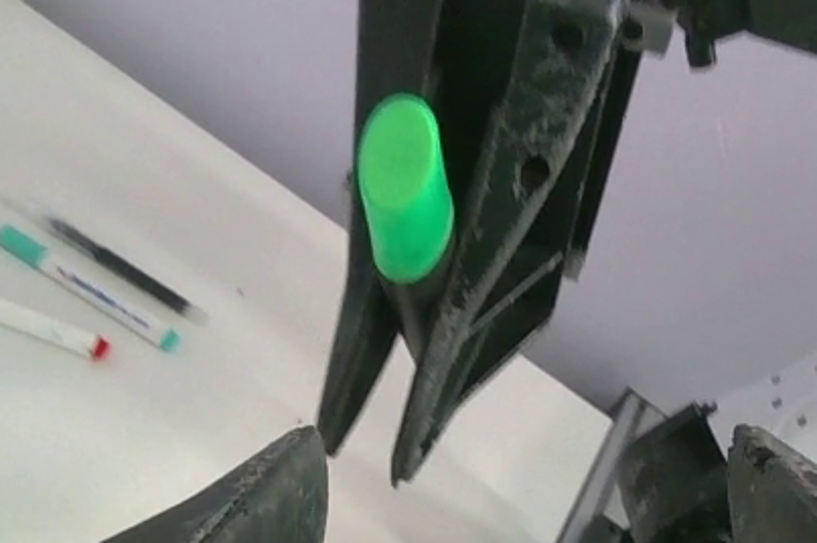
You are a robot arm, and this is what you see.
Input: Which of the teal-ended white pen seen at (23, 246) and the green cap seen at (398, 171) is at the greater distance from the camera?
Options: the green cap | the teal-ended white pen
Output: the teal-ended white pen
